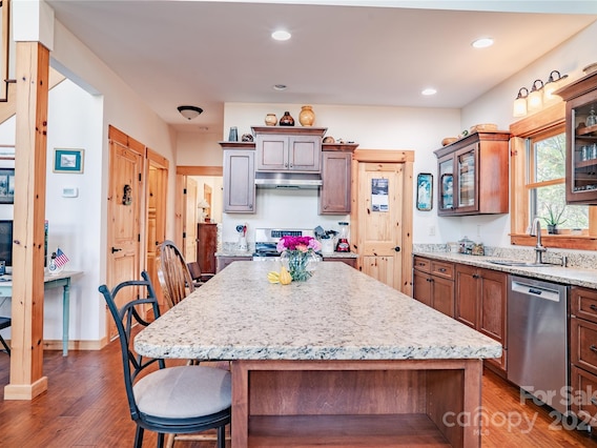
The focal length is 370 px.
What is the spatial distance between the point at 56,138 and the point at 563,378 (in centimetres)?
454

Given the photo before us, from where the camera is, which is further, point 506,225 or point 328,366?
point 506,225

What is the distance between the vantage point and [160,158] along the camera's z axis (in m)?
5.39

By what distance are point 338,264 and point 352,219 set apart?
6.32 feet

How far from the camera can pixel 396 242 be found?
16.0ft

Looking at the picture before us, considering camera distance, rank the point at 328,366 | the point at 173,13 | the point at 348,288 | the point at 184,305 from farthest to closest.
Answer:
the point at 173,13, the point at 348,288, the point at 184,305, the point at 328,366

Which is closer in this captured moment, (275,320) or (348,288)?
(275,320)

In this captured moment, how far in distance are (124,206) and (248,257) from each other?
155 centimetres

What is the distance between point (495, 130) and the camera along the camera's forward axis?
377 cm

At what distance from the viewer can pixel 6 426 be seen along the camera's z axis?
7.14 feet

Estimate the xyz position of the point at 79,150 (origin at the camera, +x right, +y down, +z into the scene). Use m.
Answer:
(-2.13, -0.71, 3.58)

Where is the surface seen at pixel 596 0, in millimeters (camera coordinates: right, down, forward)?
(2138, -1603, 2709)

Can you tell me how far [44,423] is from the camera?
222 cm

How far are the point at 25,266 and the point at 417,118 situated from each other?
4.47 meters

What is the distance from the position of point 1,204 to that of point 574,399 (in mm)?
4805

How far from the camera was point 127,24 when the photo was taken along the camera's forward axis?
2.87 metres

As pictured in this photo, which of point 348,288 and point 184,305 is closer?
point 184,305

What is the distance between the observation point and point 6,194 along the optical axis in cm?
351

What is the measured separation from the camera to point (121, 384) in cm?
280

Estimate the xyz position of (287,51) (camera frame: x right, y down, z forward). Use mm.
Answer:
(-98, -1527, 3286)

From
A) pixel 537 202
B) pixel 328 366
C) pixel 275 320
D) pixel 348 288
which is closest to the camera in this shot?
pixel 328 366

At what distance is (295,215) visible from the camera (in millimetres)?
4731

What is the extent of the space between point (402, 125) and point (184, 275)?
3.63m
